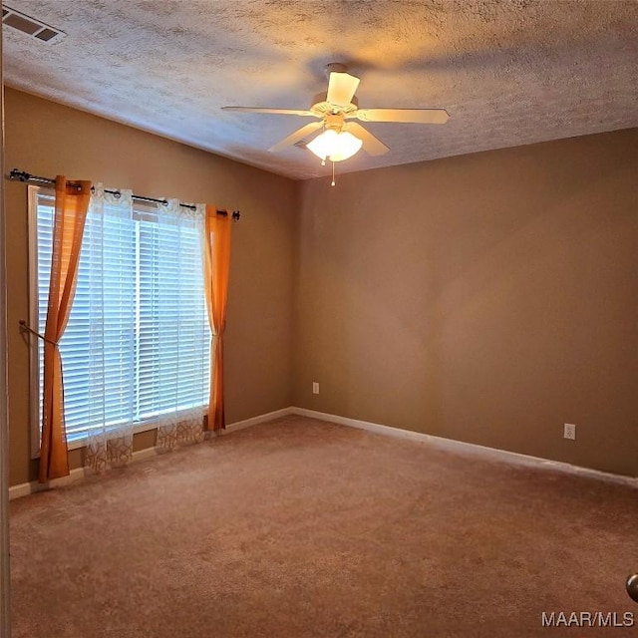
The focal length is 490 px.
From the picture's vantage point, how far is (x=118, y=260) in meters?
3.72

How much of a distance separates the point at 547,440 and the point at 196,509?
276 centimetres

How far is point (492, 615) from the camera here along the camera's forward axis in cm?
213

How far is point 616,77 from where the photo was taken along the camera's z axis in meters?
2.79

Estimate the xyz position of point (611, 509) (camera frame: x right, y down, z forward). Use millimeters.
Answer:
(1884, 1229, 3172)

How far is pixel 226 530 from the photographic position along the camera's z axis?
2.84 m

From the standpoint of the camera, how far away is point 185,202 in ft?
14.0

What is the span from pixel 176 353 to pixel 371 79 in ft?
8.66

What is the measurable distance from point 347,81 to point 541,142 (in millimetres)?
2241

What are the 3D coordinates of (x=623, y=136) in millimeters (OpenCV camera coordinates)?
(2237, -1344, 3619)

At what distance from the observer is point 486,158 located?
4.22m

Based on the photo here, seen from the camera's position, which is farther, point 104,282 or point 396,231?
point 396,231

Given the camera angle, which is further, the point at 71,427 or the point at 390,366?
the point at 390,366

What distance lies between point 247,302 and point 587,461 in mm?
3272

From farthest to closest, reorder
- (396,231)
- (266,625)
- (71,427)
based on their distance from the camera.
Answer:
(396,231) → (71,427) → (266,625)

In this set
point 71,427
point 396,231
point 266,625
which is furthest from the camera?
point 396,231

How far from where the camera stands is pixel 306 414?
17.9 feet

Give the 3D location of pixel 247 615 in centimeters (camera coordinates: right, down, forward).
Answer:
(-30, 127, 211)

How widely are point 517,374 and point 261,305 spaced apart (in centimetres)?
254

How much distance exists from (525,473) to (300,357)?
2.58m

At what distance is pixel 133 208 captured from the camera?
3830 millimetres

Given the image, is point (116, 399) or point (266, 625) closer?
point (266, 625)

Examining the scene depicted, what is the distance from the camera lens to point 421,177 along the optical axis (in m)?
4.58
